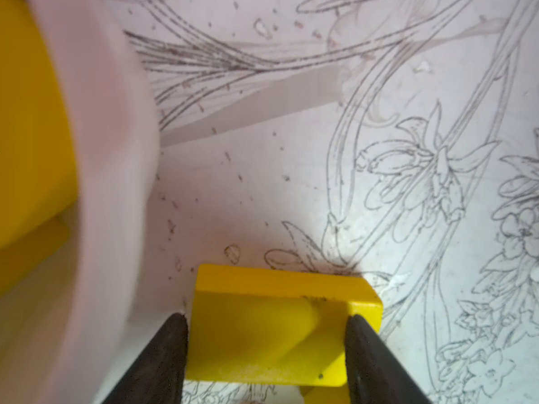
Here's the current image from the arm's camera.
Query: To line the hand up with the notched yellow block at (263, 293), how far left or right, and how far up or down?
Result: left 0.2 centimeters / up 1.3 centimeters
